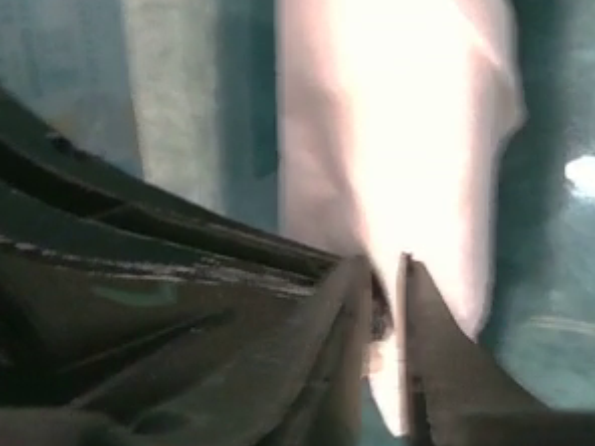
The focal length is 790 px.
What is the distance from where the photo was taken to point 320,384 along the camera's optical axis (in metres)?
0.093

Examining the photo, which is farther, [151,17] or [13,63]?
[151,17]

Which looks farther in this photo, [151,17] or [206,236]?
[151,17]

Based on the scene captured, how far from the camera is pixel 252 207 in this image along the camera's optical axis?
260mm

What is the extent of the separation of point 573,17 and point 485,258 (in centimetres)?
5.3

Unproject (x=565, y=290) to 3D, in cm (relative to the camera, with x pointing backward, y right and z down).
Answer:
(-17.4, 6.1, 1.5)

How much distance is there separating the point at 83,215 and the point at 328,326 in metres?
0.086

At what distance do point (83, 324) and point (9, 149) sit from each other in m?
0.040

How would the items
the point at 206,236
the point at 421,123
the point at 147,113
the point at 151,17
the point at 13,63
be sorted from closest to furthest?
the point at 421,123 < the point at 206,236 < the point at 13,63 < the point at 151,17 < the point at 147,113

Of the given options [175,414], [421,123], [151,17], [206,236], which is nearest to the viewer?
[175,414]

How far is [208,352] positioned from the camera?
183mm

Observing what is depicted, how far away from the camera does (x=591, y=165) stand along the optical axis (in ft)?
0.519

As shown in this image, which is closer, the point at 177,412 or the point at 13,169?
the point at 177,412

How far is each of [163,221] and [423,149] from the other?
0.198 ft

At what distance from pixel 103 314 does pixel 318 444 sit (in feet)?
0.320

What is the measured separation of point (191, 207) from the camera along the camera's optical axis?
0.615ft

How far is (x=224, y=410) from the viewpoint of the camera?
8.2cm

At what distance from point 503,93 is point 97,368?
107mm

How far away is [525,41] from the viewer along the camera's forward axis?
0.161 metres

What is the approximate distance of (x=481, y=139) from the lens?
0.152 metres

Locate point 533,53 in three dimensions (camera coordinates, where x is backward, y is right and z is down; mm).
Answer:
(-160, 50, -36)

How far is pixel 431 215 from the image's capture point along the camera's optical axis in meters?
0.162

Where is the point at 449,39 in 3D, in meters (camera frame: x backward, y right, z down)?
(-0.145, 0.029, -0.035)
